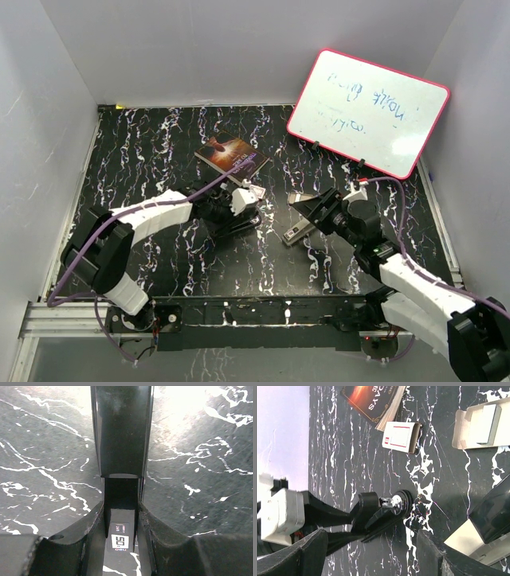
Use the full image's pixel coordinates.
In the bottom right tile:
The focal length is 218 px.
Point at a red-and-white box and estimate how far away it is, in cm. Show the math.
Location: (400, 436)
Edges: (399, 450), (404, 422)
Size in pixels = √((404 - 399)² + (450 - 422)²) = 28 px
Real size ≈ 3.8 cm
Depth = focal length × real size / size in pixels = 218 × 3.8 / 28 = 29.6 cm
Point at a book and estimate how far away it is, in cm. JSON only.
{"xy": [372, 398], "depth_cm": 36.3}
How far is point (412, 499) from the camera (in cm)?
29.7
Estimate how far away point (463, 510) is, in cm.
22.7
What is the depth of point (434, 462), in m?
0.26
